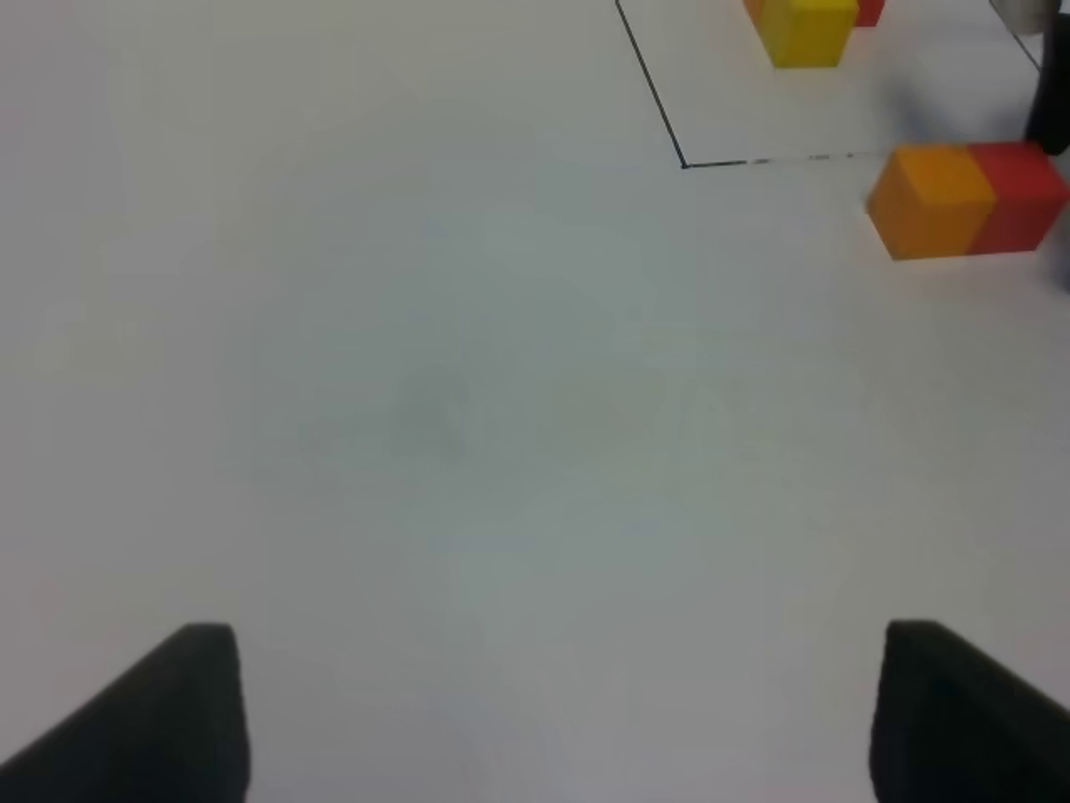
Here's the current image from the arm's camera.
Q1. Does the orange block located at 930,204 stay within the width that fits between gripper fingers opened to 3 cm?
A) No
B) Yes
A1. A

Q2. Direction check: does moving the red block located at 1030,191 to the yellow block located at 805,32 mean going left or right in the image?
A) right
B) left
A2. B

Q3. If the robot picked up the yellow block located at 805,32 and carried it over to the orange block located at 930,204, would it move up or down in the image?
A) up
B) down
A3. B

Q4. Compared to the red block located at 1030,191, is the yellow block located at 805,32 down or up on screen?
A) down
B) up
A4. B

